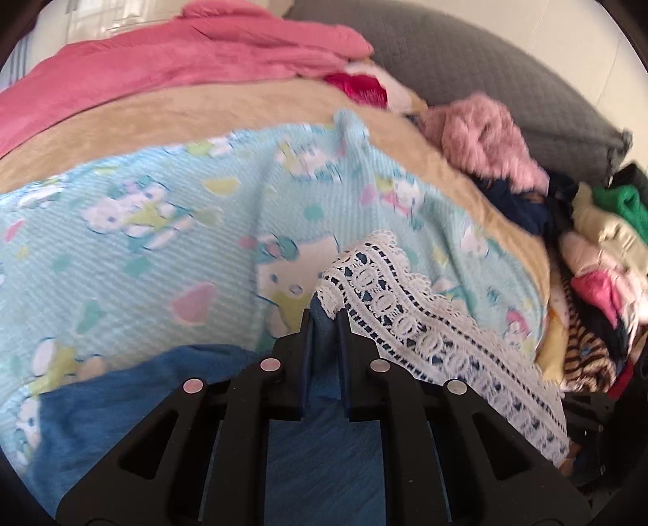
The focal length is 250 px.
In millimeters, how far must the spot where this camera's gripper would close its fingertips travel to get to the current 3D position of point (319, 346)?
23

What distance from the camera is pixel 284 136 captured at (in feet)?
1.066

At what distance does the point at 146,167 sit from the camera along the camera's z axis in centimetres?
21.4

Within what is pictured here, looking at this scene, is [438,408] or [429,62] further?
[429,62]

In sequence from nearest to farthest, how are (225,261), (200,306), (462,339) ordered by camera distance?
(462,339), (200,306), (225,261)

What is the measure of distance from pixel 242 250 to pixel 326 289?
0.339 ft

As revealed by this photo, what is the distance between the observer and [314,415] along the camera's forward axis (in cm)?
12.2

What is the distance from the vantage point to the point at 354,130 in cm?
37.6

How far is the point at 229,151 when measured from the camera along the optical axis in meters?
0.272

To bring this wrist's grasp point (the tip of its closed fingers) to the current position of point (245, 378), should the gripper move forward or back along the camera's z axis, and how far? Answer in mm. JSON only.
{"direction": "back", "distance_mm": 63}

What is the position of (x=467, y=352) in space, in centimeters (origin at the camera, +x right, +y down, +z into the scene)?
(7.2, 4.7, 10.4)

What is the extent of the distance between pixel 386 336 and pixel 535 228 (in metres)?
0.620

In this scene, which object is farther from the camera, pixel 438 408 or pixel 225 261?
pixel 225 261

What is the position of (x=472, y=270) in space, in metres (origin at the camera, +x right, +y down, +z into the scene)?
(0.189, 0.016, 0.276)

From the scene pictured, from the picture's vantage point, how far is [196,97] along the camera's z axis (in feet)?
1.282

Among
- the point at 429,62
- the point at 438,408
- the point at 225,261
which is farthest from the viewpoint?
the point at 429,62

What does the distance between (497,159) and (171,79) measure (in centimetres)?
82.7

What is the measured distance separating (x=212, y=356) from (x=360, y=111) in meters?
0.683

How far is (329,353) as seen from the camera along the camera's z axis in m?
0.109

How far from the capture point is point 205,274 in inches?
6.80

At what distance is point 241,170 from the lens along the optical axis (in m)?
0.258

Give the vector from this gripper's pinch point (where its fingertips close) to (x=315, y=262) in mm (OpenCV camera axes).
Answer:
(-7, -31, 79)

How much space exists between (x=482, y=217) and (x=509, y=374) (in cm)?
40.8

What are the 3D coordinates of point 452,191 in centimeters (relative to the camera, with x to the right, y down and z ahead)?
(25.0, -12.9, 42.8)

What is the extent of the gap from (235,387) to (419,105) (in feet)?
3.334

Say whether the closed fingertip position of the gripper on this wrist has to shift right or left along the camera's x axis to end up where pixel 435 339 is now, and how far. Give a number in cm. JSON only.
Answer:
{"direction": "right", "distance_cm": 5.6}

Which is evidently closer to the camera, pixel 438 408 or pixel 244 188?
pixel 438 408
